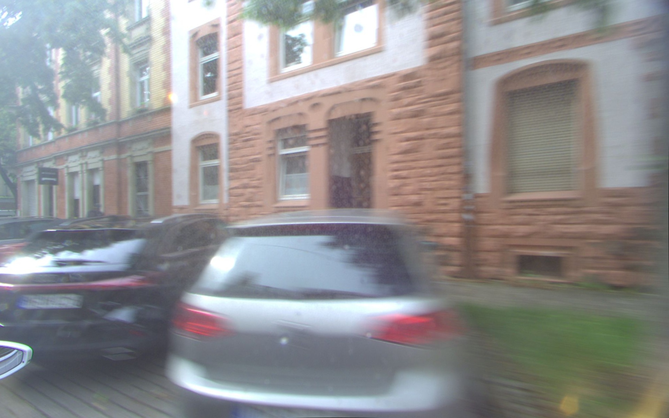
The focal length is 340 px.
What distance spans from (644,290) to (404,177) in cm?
445

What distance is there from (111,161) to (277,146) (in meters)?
9.13

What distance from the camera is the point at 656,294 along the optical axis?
18.0ft

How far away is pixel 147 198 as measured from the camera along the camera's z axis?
13531 millimetres

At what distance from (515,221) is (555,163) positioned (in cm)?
124

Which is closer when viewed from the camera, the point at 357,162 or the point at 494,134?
the point at 494,134

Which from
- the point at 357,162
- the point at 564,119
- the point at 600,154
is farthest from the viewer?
the point at 357,162

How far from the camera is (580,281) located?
5990mm

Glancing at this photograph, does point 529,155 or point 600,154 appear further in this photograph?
point 529,155

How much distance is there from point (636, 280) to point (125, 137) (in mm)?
16262

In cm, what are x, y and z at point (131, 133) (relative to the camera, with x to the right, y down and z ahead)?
(-818, -316, 1374)

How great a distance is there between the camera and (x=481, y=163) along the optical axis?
6.88 metres

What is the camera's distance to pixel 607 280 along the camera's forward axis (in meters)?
5.80

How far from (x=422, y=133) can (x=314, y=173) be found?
9.51 ft

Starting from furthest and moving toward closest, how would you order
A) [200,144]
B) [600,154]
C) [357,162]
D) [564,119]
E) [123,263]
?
[200,144] → [357,162] → [564,119] → [600,154] → [123,263]

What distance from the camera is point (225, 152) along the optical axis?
428 inches

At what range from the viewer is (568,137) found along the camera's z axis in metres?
6.26

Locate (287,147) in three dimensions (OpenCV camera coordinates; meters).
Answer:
(-1.38, -1.91, 10.05)

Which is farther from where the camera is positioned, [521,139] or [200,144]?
[200,144]

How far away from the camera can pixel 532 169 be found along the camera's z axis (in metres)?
6.58

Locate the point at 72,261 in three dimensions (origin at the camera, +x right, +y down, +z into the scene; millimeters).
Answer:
(-2252, 376, 2934)

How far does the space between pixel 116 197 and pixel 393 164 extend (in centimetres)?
1220

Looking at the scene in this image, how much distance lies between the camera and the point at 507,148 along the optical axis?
679cm
